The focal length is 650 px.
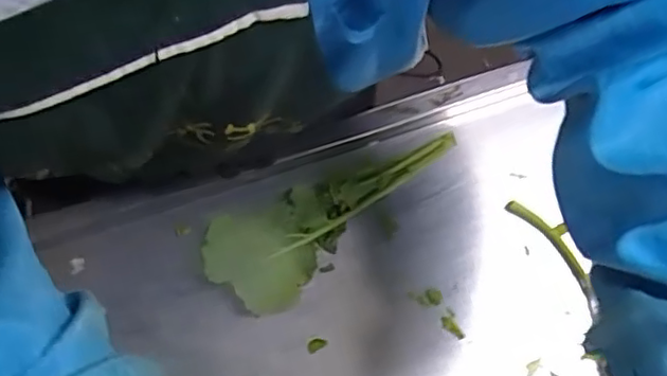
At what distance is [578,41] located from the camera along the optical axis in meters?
0.293

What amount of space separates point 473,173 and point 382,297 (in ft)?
0.481

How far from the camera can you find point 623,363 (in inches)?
11.01

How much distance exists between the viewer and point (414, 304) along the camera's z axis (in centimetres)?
59.4

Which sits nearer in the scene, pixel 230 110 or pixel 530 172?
pixel 230 110

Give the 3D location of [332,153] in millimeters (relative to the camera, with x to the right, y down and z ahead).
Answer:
(0, -33, 608)

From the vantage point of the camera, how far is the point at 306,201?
23.31 inches

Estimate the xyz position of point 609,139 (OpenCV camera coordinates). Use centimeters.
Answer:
(12.3, -2.2, 28.9)

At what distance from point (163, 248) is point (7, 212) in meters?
0.245

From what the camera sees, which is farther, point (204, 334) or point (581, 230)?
point (204, 334)

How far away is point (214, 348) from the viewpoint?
23.12 inches

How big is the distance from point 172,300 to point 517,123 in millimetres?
361

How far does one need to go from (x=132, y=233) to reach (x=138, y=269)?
0.033 metres

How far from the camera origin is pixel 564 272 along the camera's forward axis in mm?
602

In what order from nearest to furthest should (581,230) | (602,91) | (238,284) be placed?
1. (602,91)
2. (581,230)
3. (238,284)

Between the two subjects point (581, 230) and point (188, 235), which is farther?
point (188, 235)

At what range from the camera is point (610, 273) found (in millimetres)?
287

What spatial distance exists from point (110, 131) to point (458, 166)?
1.250 feet

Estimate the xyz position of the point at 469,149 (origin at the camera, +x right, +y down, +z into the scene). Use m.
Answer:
(0.131, -0.037, 0.625)

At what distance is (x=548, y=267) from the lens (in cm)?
60.6

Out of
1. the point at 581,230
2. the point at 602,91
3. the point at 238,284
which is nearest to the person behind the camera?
the point at 602,91

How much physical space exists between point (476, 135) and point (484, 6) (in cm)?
34.1

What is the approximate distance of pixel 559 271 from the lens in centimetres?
60.2
